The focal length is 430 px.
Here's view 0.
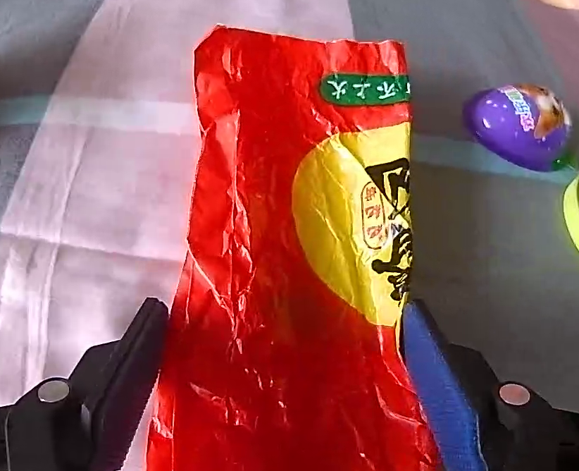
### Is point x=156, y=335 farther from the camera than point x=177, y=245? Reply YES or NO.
NO

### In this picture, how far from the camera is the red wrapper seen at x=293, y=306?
4.9 inches

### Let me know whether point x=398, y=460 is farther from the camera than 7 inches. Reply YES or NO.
NO

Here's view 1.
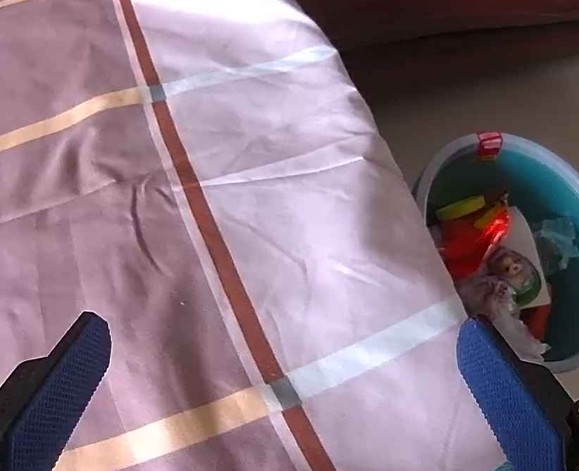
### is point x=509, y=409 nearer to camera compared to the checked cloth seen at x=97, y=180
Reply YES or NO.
YES

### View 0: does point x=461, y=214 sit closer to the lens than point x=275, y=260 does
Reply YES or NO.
NO

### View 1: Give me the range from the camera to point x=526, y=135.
40.7 inches

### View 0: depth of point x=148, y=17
7.4 inches

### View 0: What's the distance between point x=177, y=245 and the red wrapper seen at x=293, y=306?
1.7 inches

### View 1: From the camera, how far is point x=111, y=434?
6.8 inches

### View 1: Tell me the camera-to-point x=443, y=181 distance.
15.7 inches

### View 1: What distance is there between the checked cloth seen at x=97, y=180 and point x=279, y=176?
4.2 inches

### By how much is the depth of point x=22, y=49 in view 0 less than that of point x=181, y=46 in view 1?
5.3 inches

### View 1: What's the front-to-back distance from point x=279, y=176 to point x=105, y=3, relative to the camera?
2.9 inches

